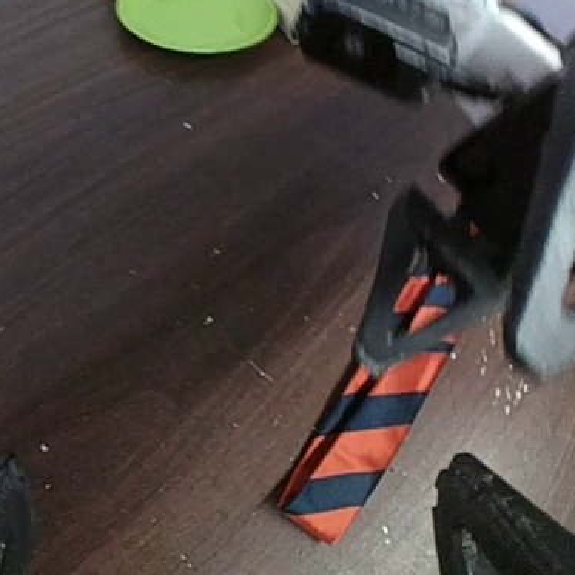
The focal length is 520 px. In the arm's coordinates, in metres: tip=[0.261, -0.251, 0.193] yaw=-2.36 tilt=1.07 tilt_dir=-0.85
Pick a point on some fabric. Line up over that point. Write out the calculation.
Fabric: at (347, 458)
Going straight down, the gripper lands at: (194, 530)
Error right in the picture: about 0.079 m
Error up in the picture: about 0.037 m
Picture right, in the arm's axes = (cos(yaw), sin(yaw)) = (cos(-2.36), sin(-2.36)) = (-0.710, -0.704)
Picture up, in the arm's axes = (-sin(yaw), cos(yaw)) = (0.704, -0.710)
Move = error right * picture right + error up * picture up = 0.079 * (-0.710, -0.704) + 0.037 * (0.704, -0.710) = (-0.030, -0.082) m
Goal = tip + move = (0.261, -0.251) + (-0.030, -0.082) = (0.231, -0.333) m
Length of the move = sqrt((-0.030)^2 + (-0.082)^2) = 0.087 m
Lined up before the move (within 0.02 m)? 0.087 >= 0.02, so no
